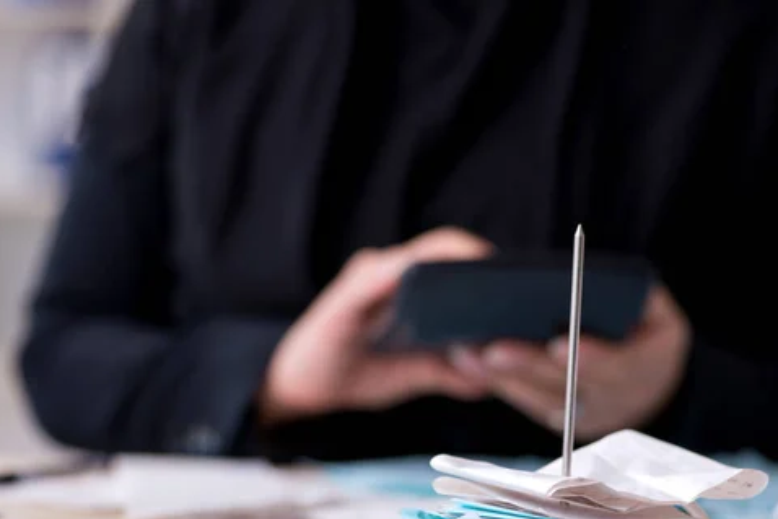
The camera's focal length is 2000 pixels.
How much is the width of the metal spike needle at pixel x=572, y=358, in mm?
4 mm
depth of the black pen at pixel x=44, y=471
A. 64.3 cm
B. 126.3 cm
B
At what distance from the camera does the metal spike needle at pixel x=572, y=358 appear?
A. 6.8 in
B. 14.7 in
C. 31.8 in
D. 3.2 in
C
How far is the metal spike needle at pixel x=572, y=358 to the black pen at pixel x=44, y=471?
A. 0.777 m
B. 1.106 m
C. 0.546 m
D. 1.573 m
C
